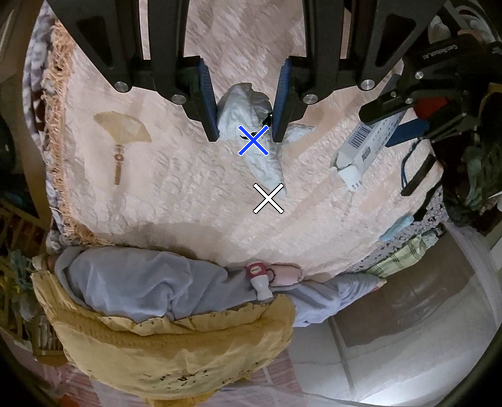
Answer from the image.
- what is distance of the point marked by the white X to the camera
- ~329 mm.
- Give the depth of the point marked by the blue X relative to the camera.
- ~114 mm.
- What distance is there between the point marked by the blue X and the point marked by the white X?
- ~222 mm.
